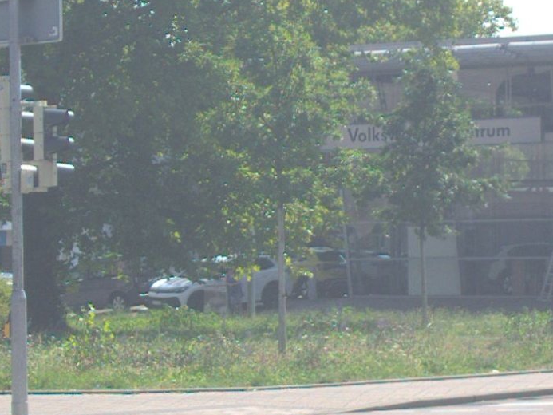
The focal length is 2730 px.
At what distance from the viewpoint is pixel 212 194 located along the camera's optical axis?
55518mm

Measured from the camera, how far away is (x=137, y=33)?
48.1 m

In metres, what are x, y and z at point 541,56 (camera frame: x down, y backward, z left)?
(-4.31, -78.87, -7.58)

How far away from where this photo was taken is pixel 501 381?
3246 cm

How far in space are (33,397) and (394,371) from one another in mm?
6050

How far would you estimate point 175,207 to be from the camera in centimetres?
5426

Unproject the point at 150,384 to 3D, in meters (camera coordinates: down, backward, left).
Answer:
(1.98, -30.90, 1.43)

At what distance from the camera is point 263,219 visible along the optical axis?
56.2 m

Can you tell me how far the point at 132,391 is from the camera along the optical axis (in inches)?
1179

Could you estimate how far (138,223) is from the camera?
5387 cm

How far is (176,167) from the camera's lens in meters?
55.4

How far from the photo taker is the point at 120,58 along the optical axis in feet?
162

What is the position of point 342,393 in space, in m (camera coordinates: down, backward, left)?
(2.06, -30.45, -0.74)
